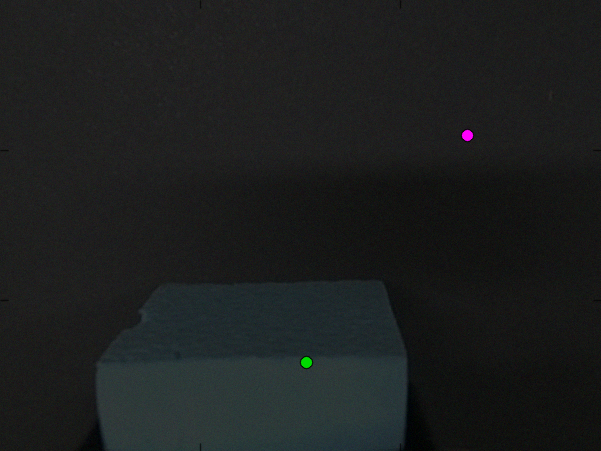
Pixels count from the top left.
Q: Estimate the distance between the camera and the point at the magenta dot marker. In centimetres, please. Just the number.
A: 16.9
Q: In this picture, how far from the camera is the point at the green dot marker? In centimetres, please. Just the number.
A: 12.4
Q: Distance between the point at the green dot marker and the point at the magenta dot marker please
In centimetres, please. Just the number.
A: 7.7
